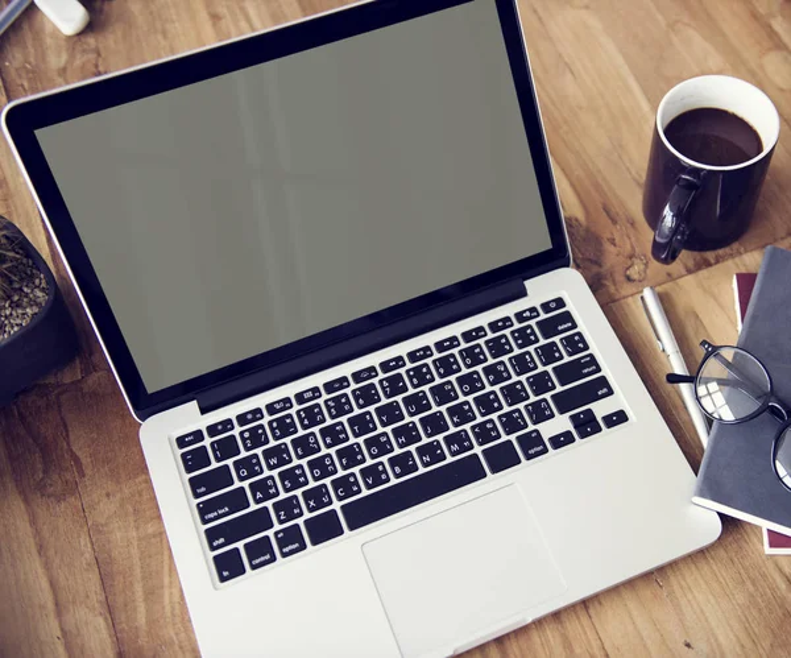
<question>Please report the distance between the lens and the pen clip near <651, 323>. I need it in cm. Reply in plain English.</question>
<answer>The range from the camera to the pen clip near <651, 323> is 89.6 cm.</answer>
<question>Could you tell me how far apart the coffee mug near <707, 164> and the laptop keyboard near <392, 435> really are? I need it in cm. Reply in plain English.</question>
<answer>Measured point to point, the coffee mug near <707, 164> and the laptop keyboard near <392, 435> are 27.1 cm apart.</answer>
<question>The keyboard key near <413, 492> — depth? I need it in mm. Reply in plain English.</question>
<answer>The estimated depth of the keyboard key near <413, 492> from the camera is 828 mm.</answer>
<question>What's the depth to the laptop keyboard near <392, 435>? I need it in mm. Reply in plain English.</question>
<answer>In camera coordinates, the laptop keyboard near <392, 435> has a depth of 839 mm.</answer>
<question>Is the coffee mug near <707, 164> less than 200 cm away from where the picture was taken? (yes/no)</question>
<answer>yes</answer>
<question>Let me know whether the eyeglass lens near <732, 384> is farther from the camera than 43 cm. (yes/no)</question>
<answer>yes</answer>
